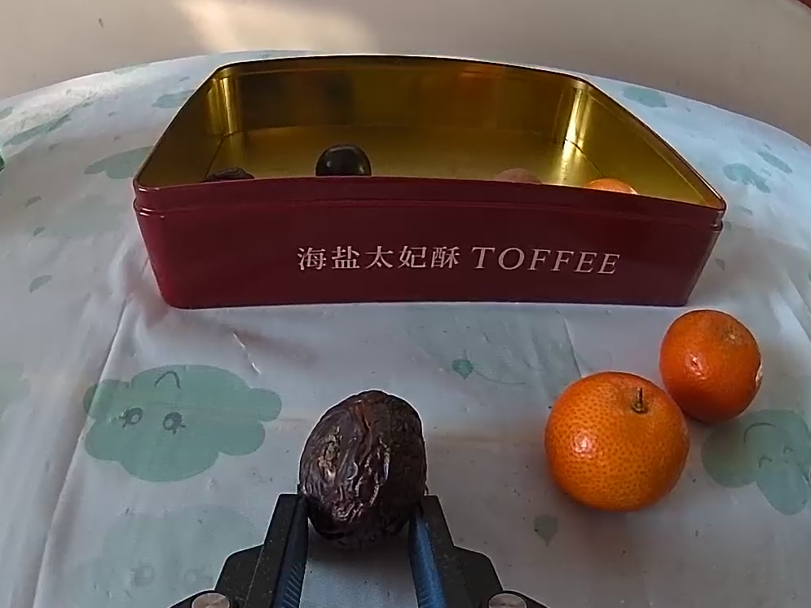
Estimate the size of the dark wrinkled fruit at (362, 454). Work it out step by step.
Real size ≈ 3.6 cm
Edge pixels: (362, 392), (362, 547)
Apparent size = 547 - 392 = 155 px
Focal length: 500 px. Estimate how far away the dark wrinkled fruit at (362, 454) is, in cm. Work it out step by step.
Distance = focal length × real size / apparent size = 500 × 3.6 / 155 = 11.6 cm
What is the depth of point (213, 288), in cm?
17.8
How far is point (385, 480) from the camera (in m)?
0.10
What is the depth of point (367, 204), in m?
0.15
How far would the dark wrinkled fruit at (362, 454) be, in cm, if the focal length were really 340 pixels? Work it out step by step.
Distance = focal length × real size / apparent size = 340 × 3.6 / 155 = 7.9 cm
